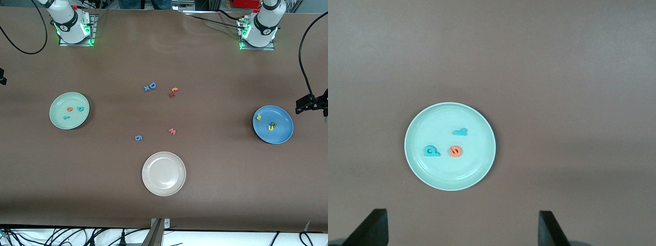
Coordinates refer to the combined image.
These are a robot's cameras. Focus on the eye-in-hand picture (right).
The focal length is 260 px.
I'd like the distance from the camera to the point at (582, 34). Give it in cm. Leave out the unit.
54.3

How far does the camera sit from the pale green plate at pixel (442, 118) (cm)? Leave out the unit.
56.0

What's the depth of the point at (565, 142) in this frame (cm)? Leave out the unit.
58.3

How far does the point at (365, 103) sit from the pale green plate at pixel (442, 118) (cm)? Leave out the unit.
17.7

